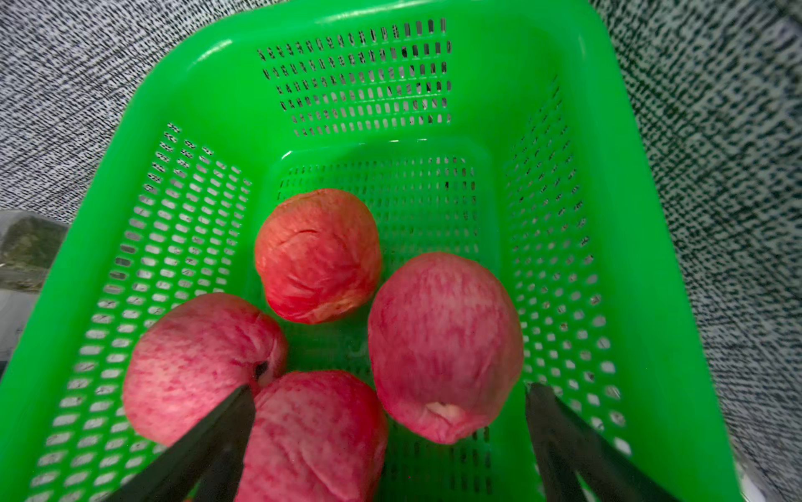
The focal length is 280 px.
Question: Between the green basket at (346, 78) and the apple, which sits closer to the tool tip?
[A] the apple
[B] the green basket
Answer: [A]

